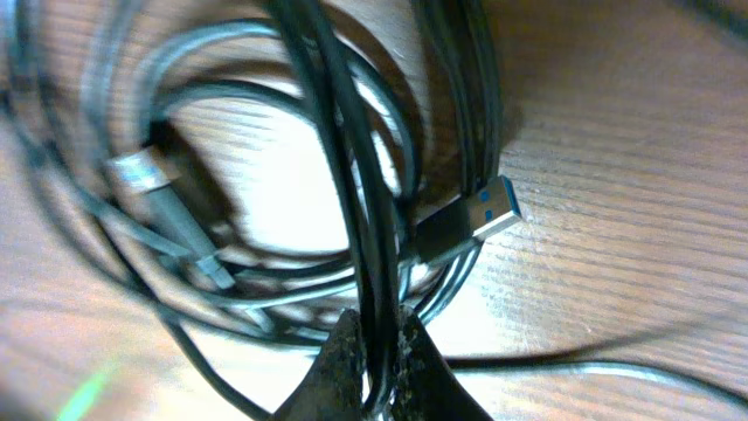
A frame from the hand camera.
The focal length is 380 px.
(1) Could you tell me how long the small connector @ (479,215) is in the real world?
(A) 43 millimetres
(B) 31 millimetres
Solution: B
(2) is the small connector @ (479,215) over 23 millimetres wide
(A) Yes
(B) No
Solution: B
